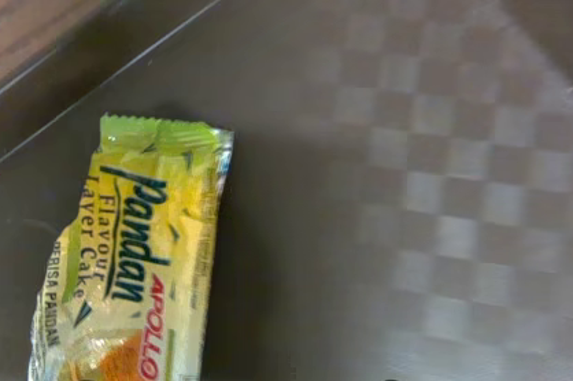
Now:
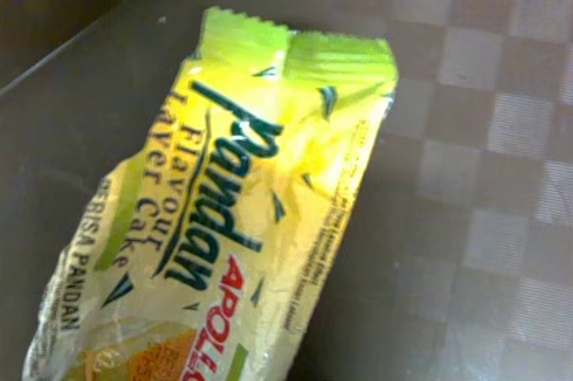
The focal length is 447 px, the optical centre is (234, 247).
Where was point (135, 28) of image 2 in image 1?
[88, 119]
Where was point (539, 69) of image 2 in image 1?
[354, 143]
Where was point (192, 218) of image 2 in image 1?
[121, 254]
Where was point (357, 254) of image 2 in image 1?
[242, 270]
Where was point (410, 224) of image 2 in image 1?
[276, 248]
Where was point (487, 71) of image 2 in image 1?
[321, 145]
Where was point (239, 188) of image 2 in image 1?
[148, 227]
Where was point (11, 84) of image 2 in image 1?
[1, 159]
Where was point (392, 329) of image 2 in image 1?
[267, 320]
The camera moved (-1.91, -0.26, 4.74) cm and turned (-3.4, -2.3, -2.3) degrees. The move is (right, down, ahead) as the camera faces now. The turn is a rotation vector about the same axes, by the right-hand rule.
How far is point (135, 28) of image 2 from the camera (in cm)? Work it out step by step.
Match in image 1: (88, 119)
Lens distortion: small
With the camera's turn undone = (88, 119) rotated by (3.4, 2.3, 2.3) degrees = (111, 86)
Disparity in y = 86 − 28 = 58 px
Pixels from centre = 86 − 247 = -161 px
Depth = (focal length × move down − pixels from centre × move ahead) ÷ disparity = (447 × (-0.26) − (-161) × 4.74) ÷ 58 = (-116.22 − (-763.14)) ÷ 58 = 646.92 ÷ 58 = 11.2 cm
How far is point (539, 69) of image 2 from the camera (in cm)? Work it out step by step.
Match in image 1: (354, 143)
Lens distortion: small
With the camera's turn undone = (354, 143) rotated by (3.4, 2.3, 2.3) degrees = (380, 119)
Disparity in x = 380 − 539 = -159 px
Pixels from centre = 380 − 234 = 146 px
Depth = (focal length × move right − pixels from centre × move ahead) ÷ disparity = (447 × (-1.91) − 146 × 4.74) ÷ (-159) = (-853.77 − 692.04) ÷ (-159) = -1545.81 ÷ (-159) = 9.7 cm
